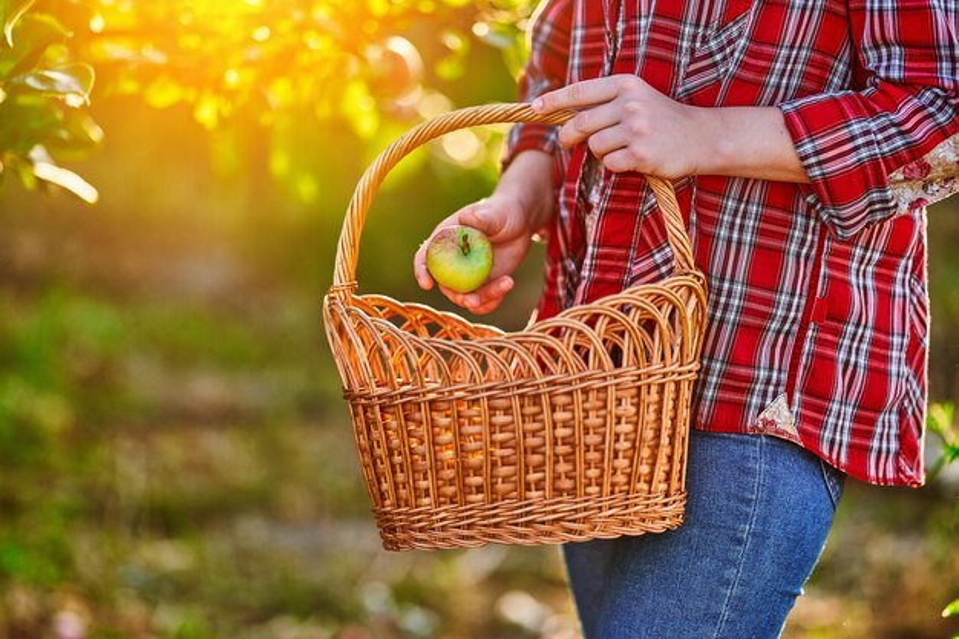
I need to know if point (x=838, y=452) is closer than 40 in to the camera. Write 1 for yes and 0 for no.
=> 0
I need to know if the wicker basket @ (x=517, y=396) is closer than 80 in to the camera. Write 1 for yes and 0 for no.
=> 1
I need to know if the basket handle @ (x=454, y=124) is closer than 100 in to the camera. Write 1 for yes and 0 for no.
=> 1
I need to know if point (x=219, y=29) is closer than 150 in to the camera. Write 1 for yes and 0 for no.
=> 1
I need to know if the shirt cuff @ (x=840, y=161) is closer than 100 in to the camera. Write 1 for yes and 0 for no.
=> 1
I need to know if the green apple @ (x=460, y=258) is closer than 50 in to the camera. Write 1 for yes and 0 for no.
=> 0
